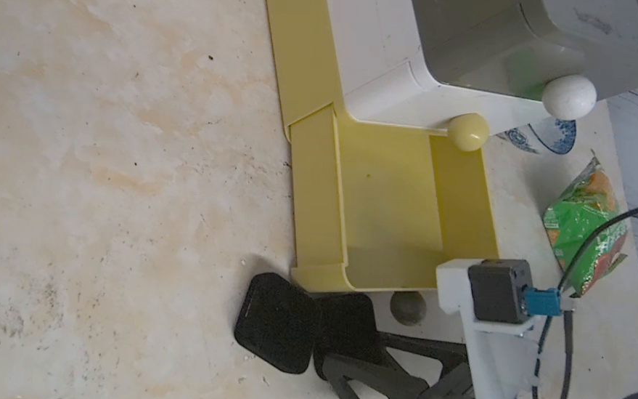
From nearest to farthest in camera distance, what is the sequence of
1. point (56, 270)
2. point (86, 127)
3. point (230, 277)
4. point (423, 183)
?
point (56, 270)
point (86, 127)
point (230, 277)
point (423, 183)

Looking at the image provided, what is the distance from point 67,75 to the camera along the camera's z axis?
0.302m

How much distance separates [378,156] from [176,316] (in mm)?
255

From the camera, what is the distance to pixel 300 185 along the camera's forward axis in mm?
411

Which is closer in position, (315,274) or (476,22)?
(476,22)

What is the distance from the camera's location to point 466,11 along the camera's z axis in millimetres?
293

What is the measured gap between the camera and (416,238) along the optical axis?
1.716 feet

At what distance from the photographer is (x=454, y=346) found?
395 mm

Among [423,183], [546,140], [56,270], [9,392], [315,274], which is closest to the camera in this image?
[9,392]

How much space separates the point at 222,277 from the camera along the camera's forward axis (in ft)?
1.201

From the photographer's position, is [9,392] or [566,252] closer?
[9,392]

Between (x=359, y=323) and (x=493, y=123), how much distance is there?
17.7 cm

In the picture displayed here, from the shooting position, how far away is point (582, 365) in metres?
0.689

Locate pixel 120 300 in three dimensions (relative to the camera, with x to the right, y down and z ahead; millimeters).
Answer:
(-130, 63, 308)

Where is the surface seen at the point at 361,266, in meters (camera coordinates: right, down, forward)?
(0.031, 0.052, 0.460)

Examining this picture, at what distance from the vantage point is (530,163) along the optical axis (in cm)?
71.3

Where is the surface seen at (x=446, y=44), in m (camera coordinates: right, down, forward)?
(0.069, -0.085, 0.302)

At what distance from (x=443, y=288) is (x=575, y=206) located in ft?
1.345

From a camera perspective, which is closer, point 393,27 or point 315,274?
point 393,27

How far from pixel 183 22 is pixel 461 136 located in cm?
22.8

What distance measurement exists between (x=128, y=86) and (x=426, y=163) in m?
0.316

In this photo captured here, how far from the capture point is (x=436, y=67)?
31.3 centimetres

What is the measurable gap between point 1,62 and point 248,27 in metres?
0.220
